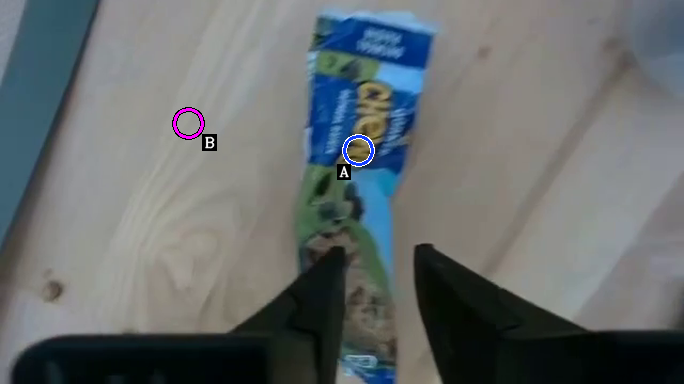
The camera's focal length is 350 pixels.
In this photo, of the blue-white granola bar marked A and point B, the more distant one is point B.
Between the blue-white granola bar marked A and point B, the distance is 0.077 meters.
